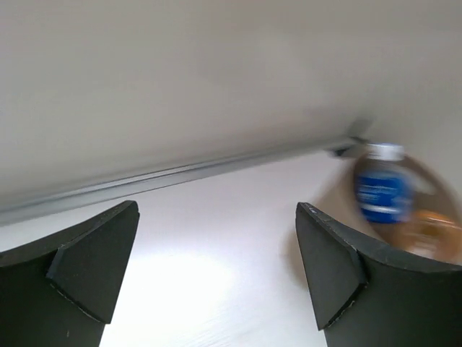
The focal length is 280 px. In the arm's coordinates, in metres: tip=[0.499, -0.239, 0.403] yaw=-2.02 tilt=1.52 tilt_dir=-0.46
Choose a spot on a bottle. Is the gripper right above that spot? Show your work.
Bottle: at (384, 191)
Spot straight below the gripper: (165, 324)
Offset right in the picture ≈ 0.277 m
Offset up in the picture ≈ 0.150 m
Picture right, in the arm's axes = (cos(yaw), sin(yaw)) = (cos(-2.02), sin(-2.02)) = (-0.434, -0.901)
Picture up, in the arm's axes = (-sin(yaw), cos(yaw)) = (0.901, -0.434)
Move = offset right × picture right + offset up × picture up = 0.277 × (-0.434, -0.901) + 0.150 × (0.901, -0.434) = (0.015, -0.315) m
Goal = tip + move = (0.499, -0.239) + (0.015, -0.315) = (0.514, -0.554) m
Distance to move = √(0.015² + (-0.315)²) = 0.315 m
Lined up (within 0.02 m)? 0.315 ≥ 0.02, so no
